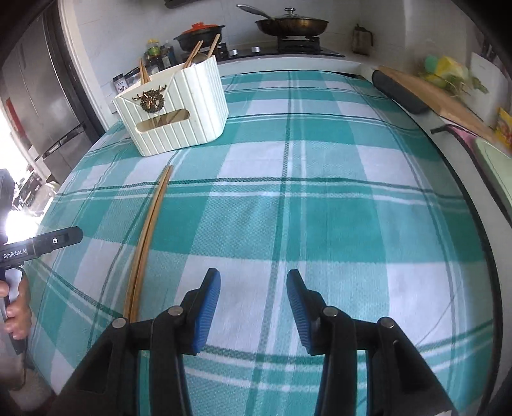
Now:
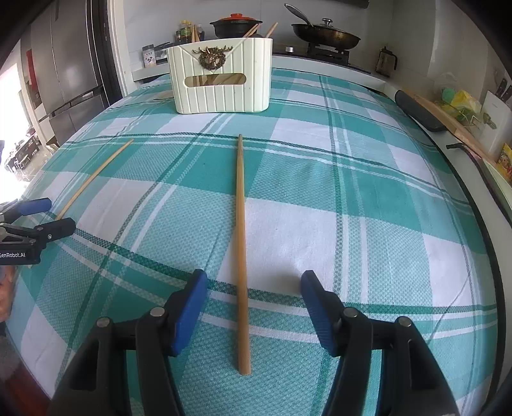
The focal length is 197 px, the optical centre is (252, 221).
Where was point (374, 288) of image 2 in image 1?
hidden
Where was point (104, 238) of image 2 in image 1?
[93, 297]
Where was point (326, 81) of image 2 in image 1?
[295, 76]
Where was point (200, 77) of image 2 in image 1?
[149, 120]
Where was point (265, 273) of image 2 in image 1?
hidden
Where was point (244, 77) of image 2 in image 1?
[187, 112]
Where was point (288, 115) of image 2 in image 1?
[242, 138]
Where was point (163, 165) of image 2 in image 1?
[126, 225]
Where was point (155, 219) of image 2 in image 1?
[123, 280]
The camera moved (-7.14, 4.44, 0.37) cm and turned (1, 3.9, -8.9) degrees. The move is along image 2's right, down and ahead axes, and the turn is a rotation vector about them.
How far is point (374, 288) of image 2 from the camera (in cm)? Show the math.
Match in image 1: hidden, so can't triangulate
Depth: about 11.5 cm
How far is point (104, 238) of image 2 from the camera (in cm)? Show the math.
Match in image 1: (93, 297)
Lens distortion: too large to triangulate
Depth: about 13.8 cm
